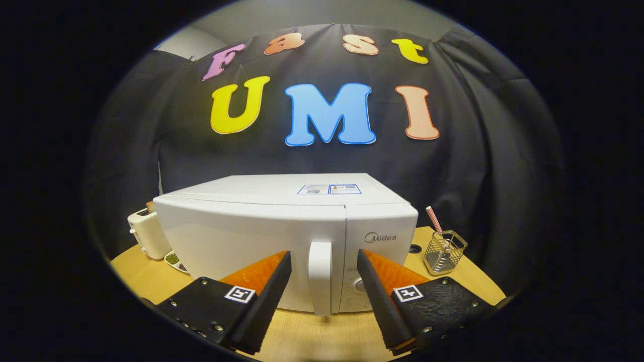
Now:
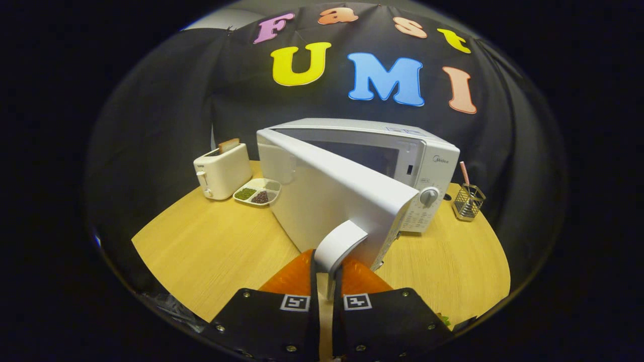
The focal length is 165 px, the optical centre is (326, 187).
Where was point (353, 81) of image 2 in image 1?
[291, 122]
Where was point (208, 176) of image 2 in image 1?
[139, 235]
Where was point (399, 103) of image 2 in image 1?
[345, 143]
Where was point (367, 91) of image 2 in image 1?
[306, 134]
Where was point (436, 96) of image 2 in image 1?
[390, 125]
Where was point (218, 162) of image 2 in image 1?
[144, 222]
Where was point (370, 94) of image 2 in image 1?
[310, 137]
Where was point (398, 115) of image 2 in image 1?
[345, 159]
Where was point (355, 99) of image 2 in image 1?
[294, 146]
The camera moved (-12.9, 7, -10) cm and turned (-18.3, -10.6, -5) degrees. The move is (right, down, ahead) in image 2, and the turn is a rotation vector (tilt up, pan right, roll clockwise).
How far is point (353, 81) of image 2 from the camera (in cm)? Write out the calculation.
In image 1: (291, 122)
Lens distortion: too large to triangulate
Depth ≈ 57.3 cm
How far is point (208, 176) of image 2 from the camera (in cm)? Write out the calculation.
In image 1: (139, 235)
Lens distortion: too large to triangulate
Depth ≈ 42.4 cm
